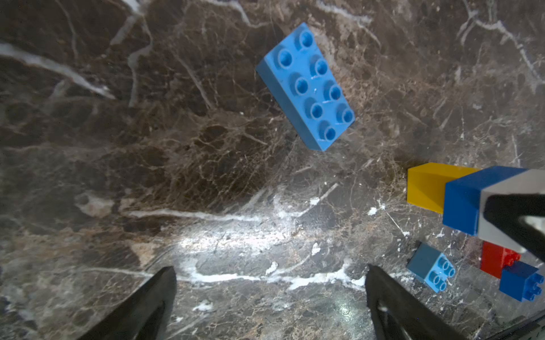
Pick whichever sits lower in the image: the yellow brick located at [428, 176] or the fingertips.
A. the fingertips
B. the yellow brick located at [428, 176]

A

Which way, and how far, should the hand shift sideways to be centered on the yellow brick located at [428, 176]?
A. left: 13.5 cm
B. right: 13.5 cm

B

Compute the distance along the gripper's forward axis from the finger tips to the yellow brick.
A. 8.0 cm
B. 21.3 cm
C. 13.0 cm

A

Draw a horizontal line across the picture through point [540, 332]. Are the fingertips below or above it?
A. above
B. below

A

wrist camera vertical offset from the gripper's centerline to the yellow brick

Up: 1.1 cm.

